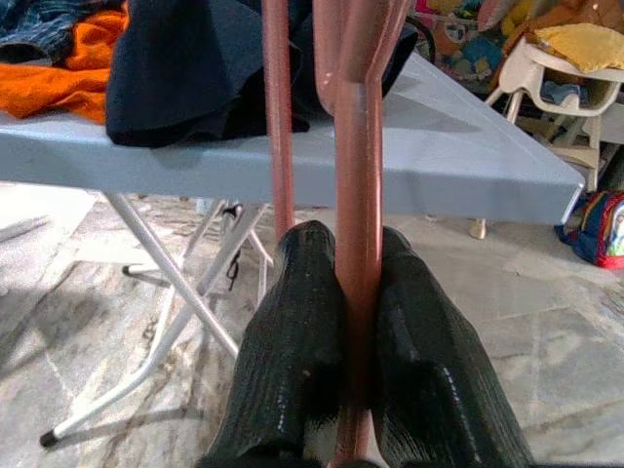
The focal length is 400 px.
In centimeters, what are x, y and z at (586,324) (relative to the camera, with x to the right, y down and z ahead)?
(85.0, 29.0, 121.6)

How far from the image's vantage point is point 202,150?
0.280 m

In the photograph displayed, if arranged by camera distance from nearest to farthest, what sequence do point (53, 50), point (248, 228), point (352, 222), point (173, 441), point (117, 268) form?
point (352, 222), point (53, 50), point (248, 228), point (173, 441), point (117, 268)

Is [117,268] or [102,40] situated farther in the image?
[117,268]

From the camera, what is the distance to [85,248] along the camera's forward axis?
3.941 ft

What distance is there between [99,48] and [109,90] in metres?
0.147

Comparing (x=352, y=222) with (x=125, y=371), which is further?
(x=125, y=371)

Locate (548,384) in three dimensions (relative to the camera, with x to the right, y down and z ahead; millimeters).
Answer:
(611, 396, 1014)

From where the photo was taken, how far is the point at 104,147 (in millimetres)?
278

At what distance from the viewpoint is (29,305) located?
3.313ft

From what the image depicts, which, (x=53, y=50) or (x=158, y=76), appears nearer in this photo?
(x=158, y=76)

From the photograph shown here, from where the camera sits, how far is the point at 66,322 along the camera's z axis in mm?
982

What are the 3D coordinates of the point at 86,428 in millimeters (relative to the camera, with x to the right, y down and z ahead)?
(-452, 401, 802)

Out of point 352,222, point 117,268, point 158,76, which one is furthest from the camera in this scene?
point 117,268

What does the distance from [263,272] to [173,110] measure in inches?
31.31

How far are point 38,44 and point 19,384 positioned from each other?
0.821 m

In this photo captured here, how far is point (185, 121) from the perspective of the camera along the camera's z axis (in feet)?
0.870

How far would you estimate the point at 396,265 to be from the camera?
0.235 feet

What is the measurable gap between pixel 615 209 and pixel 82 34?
1703 mm

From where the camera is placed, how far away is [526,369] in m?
1.045

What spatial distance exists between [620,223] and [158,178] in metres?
1.694

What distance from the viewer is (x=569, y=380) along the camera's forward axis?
103.5cm

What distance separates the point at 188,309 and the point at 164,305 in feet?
1.403
